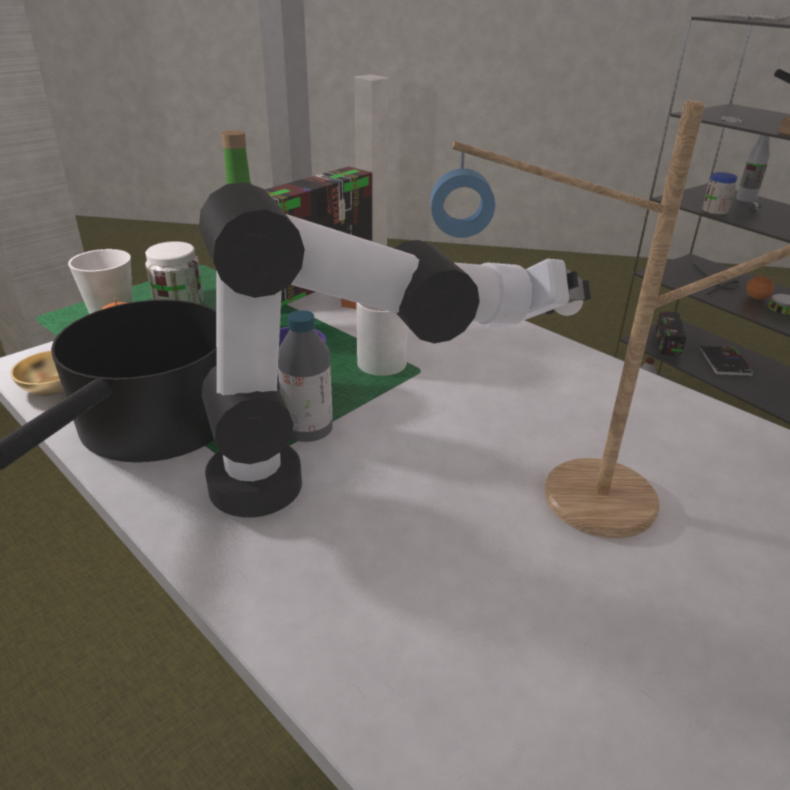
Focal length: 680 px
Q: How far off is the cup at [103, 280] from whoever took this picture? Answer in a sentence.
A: The cup at [103, 280] appears at a camera distance of 103.0 centimeters.
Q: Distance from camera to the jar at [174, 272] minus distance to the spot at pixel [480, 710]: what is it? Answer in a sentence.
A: Relative to the spot at pixel [480, 710], the jar at [174, 272] is further back by 53.7 centimeters.
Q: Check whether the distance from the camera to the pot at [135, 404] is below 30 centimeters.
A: no
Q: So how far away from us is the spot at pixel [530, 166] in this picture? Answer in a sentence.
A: Relative to the camera, the spot at pixel [530, 166] sits at a depth of 54.9 centimeters.
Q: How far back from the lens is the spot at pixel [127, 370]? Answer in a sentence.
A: From the lens, the spot at pixel [127, 370] is about 92.0 centimeters away.
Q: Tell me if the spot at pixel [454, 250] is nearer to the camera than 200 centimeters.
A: no
